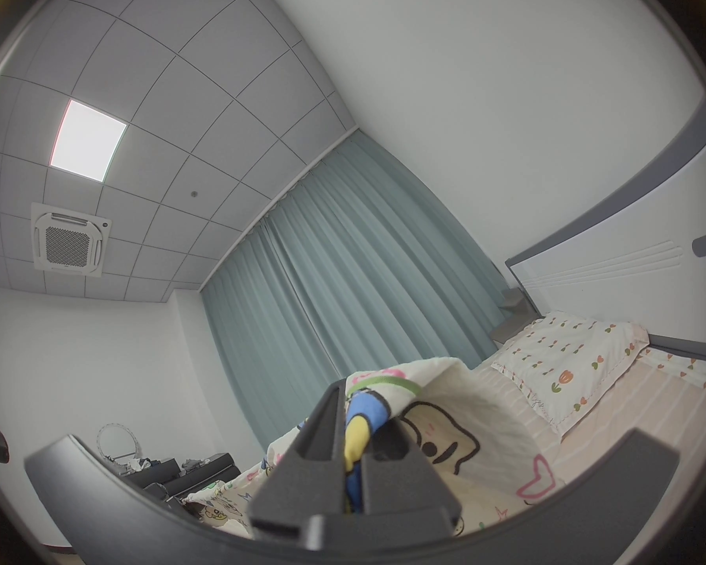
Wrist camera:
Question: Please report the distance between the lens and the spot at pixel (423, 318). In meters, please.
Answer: 1.60

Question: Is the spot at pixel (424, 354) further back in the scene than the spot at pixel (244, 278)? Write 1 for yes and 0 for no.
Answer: 0

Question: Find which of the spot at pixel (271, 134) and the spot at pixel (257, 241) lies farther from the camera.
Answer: spot at pixel (257, 241)

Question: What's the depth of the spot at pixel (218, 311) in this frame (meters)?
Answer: 2.60

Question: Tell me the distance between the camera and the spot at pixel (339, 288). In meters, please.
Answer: 1.90

